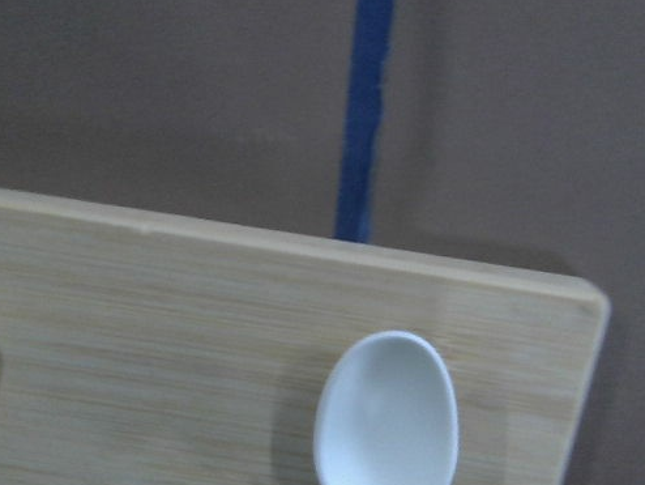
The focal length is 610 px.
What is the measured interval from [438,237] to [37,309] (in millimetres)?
107

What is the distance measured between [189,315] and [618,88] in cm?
12.5

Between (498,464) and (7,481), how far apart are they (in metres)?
0.132

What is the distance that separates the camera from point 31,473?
16.6 centimetres

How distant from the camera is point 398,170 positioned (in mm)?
163

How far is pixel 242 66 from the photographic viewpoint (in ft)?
0.530

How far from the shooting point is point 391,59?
0.518 ft

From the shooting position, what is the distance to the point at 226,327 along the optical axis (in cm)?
15.5

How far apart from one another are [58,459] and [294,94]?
0.382ft

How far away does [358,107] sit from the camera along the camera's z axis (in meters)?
0.161

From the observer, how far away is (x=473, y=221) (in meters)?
0.164

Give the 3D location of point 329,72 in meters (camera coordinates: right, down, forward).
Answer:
(0.002, -0.045, 0.160)

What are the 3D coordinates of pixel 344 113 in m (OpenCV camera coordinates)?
(0.006, -0.034, 0.161)

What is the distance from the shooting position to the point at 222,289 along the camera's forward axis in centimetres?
15.4

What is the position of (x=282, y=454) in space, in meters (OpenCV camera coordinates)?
(-0.010, 0.056, 0.160)

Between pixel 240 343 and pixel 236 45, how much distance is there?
0.255ft

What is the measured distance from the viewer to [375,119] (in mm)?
161

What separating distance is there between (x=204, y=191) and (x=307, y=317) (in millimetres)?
46
